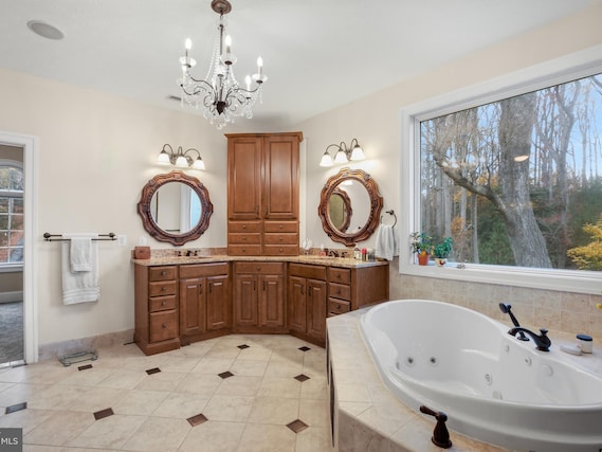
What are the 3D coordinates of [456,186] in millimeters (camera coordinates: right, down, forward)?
(1469, -371, 2965)

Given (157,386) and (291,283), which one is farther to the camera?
(291,283)

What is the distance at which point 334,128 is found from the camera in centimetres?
382

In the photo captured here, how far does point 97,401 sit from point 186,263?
1380 mm

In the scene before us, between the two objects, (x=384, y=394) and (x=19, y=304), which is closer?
(x=384, y=394)

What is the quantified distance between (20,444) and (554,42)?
14.3ft

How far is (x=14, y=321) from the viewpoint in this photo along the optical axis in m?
3.97

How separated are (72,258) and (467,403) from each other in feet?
11.0

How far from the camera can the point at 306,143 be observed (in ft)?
13.6

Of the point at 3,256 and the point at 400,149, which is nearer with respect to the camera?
the point at 400,149

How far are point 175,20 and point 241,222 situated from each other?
222cm

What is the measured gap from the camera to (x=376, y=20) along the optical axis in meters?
2.22

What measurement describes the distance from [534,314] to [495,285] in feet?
1.02

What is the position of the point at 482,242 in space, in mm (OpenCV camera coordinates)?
(1613, 151, 2792)

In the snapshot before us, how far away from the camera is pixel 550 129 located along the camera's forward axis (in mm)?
2473

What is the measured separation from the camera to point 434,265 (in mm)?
2930

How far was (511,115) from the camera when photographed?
2.65m

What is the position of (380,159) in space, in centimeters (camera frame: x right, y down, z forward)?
(85, -72, 335)

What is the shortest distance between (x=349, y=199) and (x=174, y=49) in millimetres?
2297

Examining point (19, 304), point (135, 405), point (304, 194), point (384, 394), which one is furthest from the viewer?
point (19, 304)

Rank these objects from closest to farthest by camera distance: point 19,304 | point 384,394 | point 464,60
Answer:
point 384,394, point 464,60, point 19,304

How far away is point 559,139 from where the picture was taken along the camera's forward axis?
243cm

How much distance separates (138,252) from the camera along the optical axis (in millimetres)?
3288
